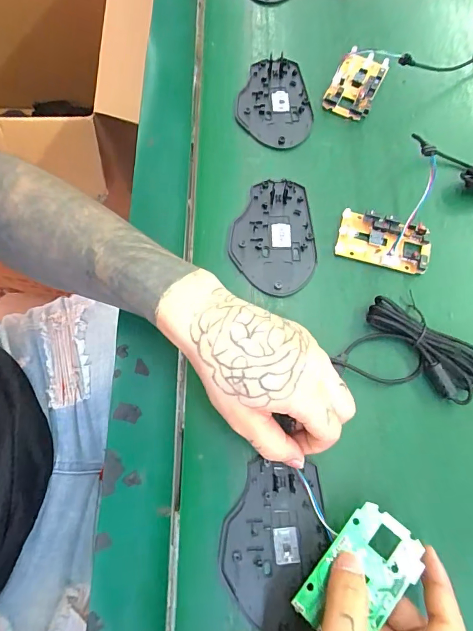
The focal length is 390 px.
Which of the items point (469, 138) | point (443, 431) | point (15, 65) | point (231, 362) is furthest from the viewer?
point (15, 65)

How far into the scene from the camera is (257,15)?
435mm

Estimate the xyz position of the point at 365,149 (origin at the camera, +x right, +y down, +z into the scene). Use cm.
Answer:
(12.5, -16.2, 38.0)

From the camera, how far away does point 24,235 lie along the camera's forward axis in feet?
0.895

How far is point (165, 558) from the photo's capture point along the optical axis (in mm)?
268

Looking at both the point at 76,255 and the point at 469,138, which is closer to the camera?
the point at 76,255

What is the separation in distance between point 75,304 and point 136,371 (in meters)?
0.239

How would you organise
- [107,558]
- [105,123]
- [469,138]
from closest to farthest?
[107,558], [469,138], [105,123]

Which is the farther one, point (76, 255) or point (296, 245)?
point (296, 245)

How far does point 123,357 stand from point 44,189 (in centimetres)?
13.4

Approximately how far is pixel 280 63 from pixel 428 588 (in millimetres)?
463

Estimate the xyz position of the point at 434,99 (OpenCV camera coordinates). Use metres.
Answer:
(0.209, -0.228, 0.411)

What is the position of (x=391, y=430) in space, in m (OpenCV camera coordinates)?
(0.121, 0.089, 0.303)

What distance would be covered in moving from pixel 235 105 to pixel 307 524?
14.83 inches

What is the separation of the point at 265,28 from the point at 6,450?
19.95 inches

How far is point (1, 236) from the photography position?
27.6cm

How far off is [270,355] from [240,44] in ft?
1.178

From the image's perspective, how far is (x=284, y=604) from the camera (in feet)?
0.842

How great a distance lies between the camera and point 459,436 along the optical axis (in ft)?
0.986

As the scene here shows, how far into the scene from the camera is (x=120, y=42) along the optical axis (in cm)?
82.6

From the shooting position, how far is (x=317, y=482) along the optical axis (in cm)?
27.7

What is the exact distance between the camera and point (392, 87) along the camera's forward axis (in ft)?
1.333

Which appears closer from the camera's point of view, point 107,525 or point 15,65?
point 107,525
